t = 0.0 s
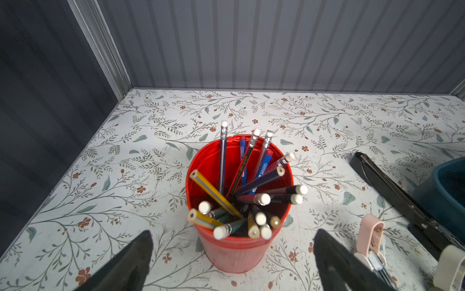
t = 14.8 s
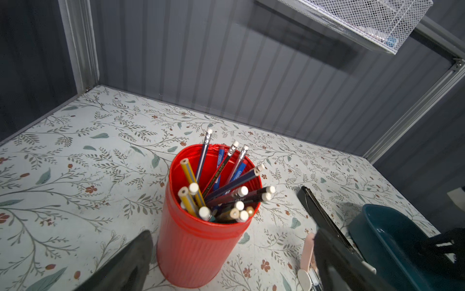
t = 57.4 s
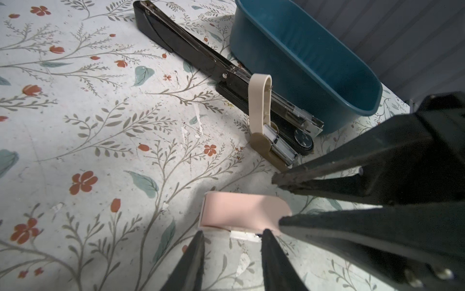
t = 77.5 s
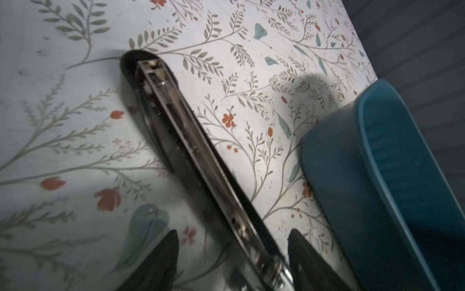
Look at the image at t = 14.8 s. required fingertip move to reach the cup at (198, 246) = 3.0 cm to the left, then 5.6 cm down, then 3.3 cm forward
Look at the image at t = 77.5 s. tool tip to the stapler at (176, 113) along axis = 3.6 cm
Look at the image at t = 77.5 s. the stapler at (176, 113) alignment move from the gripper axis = 3.3 cm to the left, then 5.9 cm up
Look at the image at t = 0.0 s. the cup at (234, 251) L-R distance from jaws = 0.2 cm to the right
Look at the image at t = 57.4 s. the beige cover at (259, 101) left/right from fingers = 2.7 cm to the right
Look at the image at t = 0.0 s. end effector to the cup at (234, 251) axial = 2.4 cm
